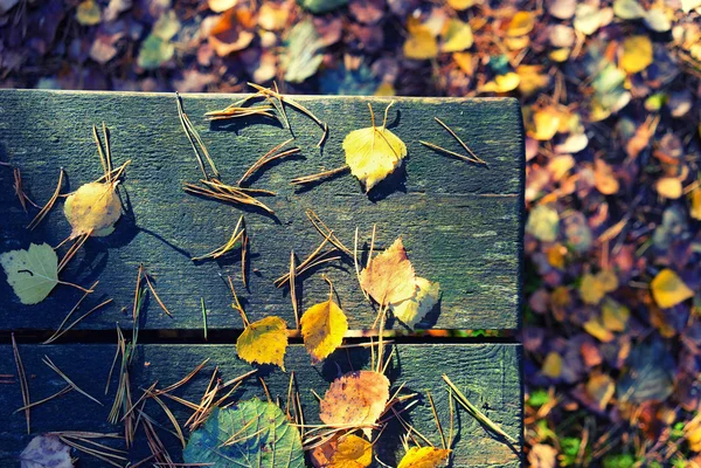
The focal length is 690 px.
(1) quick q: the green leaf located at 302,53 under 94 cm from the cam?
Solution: Yep.
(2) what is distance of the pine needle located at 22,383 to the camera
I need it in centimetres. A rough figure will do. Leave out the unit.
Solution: 36
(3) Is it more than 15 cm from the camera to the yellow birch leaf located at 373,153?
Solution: Yep.
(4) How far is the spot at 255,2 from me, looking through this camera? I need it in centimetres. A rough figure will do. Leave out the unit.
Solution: 51
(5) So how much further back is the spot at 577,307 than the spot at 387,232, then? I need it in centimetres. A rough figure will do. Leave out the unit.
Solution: 15
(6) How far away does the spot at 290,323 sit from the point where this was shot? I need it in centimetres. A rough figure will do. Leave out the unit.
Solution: 36
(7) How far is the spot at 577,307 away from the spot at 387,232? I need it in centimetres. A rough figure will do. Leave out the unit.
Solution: 22
